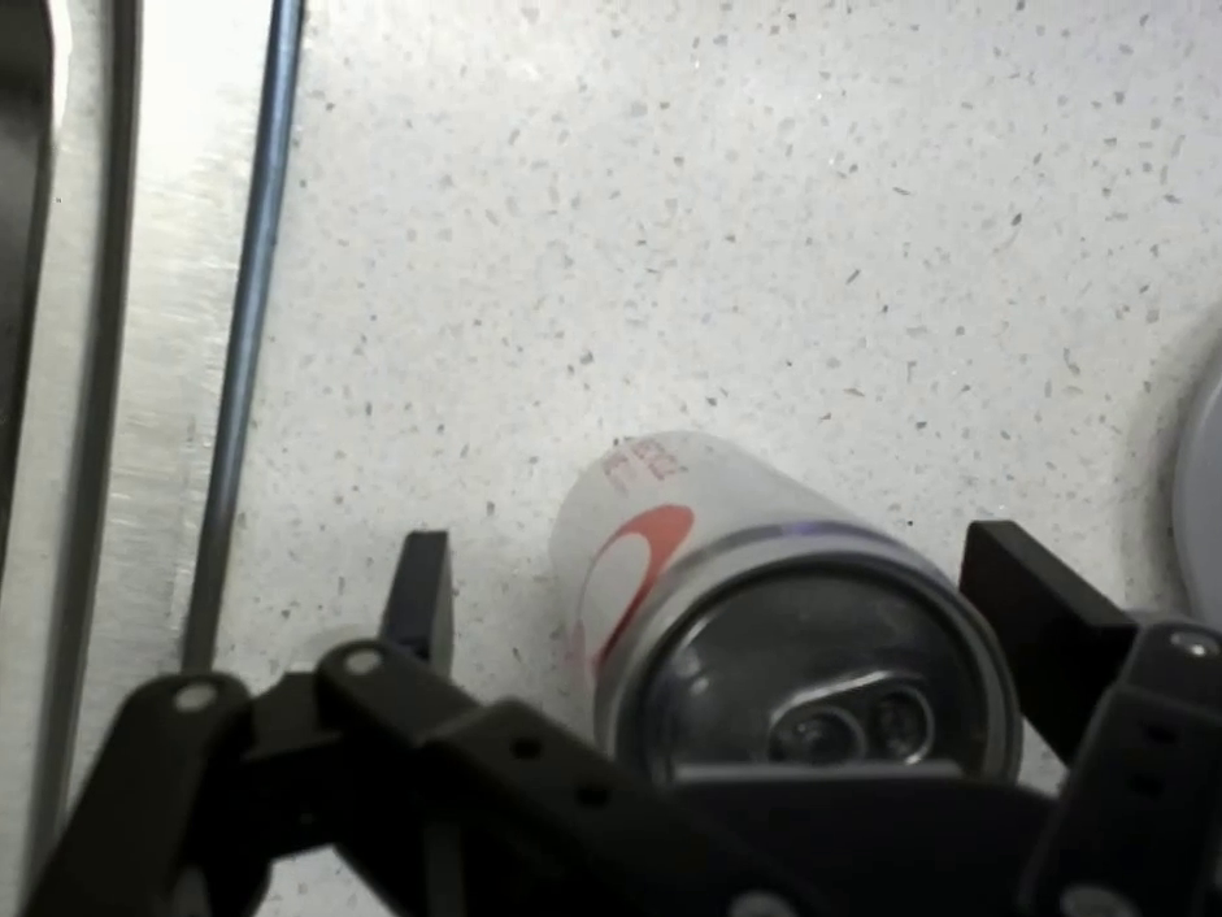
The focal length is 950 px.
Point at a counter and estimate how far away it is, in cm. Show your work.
Position in the image: (520, 260)
Edge pixels: (262, 363), (1191, 363)
Size in the image = 1191 - 262 = 929 px
True size ~ 22.0 cm
Distance from the camera = focal length * true size / size in the image = 950 * 22.0 / 929 = 22.5 cm
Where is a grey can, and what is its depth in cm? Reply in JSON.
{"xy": [781, 624], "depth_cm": 12.6}
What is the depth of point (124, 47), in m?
0.20
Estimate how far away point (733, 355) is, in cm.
22.1
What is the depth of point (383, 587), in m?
0.23
